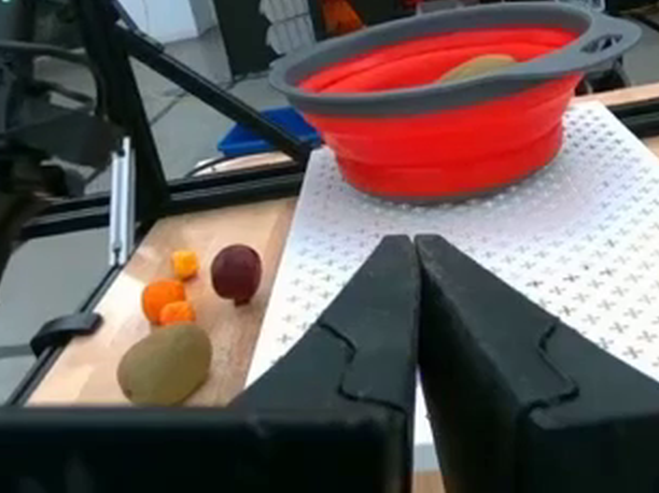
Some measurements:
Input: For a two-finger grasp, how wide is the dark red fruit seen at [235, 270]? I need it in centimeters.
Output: ~4.5 cm
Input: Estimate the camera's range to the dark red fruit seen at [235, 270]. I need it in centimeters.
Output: ~60.0 cm
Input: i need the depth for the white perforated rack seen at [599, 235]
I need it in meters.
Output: ~0.334 m
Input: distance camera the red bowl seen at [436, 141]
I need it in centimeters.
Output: ~36.0 cm
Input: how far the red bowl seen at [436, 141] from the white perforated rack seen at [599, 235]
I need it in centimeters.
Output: ~9.2 cm
